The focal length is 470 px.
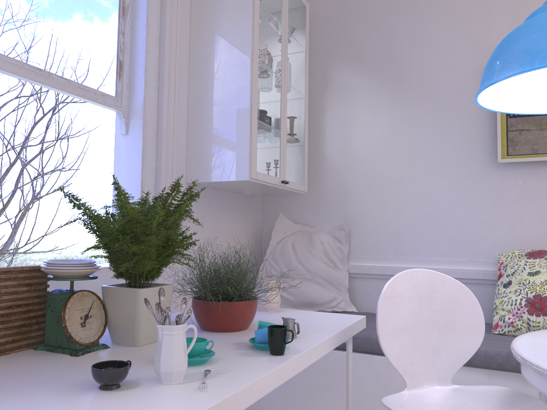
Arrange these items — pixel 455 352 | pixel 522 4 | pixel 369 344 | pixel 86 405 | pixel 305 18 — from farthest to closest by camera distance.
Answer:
pixel 305 18
pixel 522 4
pixel 369 344
pixel 455 352
pixel 86 405

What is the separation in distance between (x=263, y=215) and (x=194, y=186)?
1.93m

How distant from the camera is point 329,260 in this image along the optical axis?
3.09 m

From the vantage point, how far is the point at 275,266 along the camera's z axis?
10.1 ft

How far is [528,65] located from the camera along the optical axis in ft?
4.28

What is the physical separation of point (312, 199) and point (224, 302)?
1.76 m

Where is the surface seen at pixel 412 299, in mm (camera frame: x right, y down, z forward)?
(488, 334, 1669)

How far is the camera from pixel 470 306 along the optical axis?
1694 mm

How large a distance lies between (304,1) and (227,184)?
4.62 feet

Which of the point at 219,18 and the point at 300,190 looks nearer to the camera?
the point at 219,18

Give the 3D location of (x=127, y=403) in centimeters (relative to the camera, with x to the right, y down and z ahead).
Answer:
(-29, 39, 93)

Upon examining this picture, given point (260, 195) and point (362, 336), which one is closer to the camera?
point (362, 336)

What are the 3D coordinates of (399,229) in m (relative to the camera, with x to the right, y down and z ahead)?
(0.80, 0.16, 3.00)

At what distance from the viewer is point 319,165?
3260 millimetres

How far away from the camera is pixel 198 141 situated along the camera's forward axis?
256cm

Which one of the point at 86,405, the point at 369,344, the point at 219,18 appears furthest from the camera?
the point at 219,18

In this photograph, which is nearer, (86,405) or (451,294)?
(86,405)

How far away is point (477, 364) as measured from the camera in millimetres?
2071

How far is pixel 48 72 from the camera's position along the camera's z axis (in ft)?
6.40

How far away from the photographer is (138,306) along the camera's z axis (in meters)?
1.38

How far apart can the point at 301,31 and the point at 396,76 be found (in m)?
0.68

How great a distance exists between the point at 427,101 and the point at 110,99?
1.90 meters

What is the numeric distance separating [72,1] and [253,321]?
159 cm
